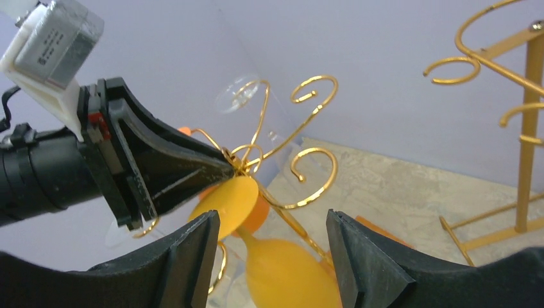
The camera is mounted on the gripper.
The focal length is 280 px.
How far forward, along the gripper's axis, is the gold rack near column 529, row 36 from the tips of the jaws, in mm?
104 mm
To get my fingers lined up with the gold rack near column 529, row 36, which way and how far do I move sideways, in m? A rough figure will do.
0.17 m right
